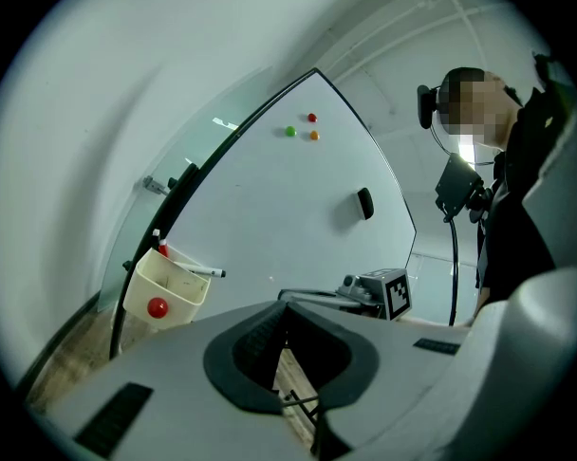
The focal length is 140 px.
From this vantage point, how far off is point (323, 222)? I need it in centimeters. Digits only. 41
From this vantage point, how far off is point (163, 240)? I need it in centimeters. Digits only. 20
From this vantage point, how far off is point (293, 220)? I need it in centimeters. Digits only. 36
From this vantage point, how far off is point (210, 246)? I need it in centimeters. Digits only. 28
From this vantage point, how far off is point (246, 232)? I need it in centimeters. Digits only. 31
